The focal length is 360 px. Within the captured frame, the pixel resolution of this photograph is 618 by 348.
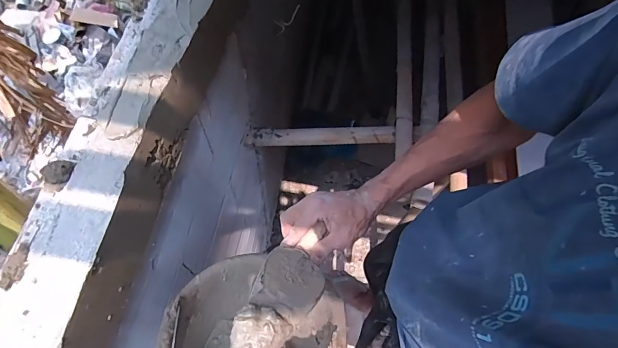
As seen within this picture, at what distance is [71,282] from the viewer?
0.450 m

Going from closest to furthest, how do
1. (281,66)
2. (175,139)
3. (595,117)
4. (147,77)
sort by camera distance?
(595,117) → (147,77) → (175,139) → (281,66)

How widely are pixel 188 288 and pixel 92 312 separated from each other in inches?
5.10

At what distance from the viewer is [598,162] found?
0.780 feet

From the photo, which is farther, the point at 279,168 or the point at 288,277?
the point at 279,168

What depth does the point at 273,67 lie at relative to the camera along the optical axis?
7.981 ft

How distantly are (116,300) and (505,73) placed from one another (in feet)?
1.954

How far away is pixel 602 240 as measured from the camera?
0.752 ft

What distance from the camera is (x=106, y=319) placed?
1.718 ft

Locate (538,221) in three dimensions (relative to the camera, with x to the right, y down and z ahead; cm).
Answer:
(17.3, 3.6, 28.6)

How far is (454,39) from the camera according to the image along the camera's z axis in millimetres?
1751

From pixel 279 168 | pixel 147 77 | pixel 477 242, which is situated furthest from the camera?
pixel 279 168

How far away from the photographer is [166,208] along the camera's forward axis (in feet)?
2.234

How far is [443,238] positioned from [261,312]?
240 millimetres

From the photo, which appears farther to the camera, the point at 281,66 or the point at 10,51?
the point at 281,66

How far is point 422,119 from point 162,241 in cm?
97.9

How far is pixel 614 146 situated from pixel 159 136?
0.589 m

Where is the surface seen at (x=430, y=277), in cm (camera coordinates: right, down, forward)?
(12.9, 11.1, 39.9)

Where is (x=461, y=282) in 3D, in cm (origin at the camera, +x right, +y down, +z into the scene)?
(15.3, 10.9, 37.8)

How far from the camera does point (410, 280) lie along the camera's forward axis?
41.1 centimetres

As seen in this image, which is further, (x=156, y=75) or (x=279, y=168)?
(x=279, y=168)

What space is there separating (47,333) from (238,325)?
0.251 metres

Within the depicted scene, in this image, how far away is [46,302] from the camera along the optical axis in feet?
1.437
